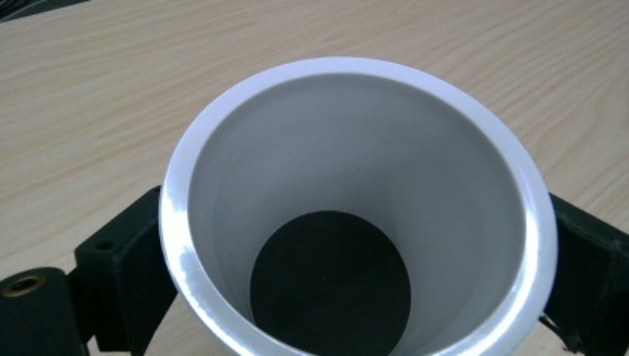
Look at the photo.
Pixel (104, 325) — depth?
That's 6.2 cm.
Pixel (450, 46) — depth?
That's 26.6 cm.
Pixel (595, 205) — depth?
That's 18.2 cm.
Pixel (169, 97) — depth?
That's 22.5 cm.
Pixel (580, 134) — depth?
That's 21.3 cm.
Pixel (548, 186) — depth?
That's 18.8 cm.
